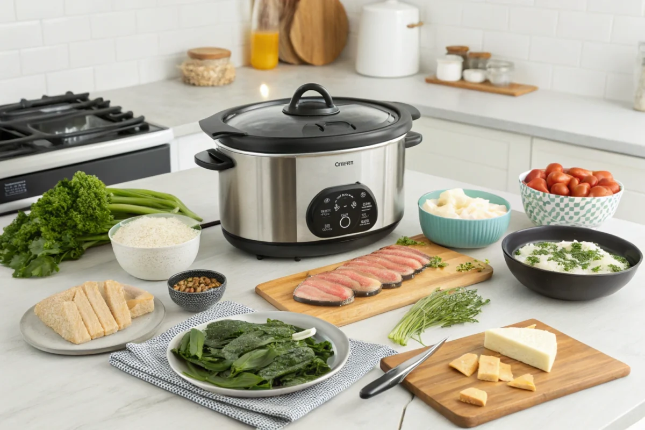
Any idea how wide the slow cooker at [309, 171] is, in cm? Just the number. 33.1
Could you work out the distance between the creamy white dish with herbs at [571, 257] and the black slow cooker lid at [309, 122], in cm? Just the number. 46.9
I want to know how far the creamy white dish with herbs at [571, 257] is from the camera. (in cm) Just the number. 171.0
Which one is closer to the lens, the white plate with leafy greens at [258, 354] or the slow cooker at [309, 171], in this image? white plate with leafy greens
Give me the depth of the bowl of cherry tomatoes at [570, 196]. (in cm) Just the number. 188.4
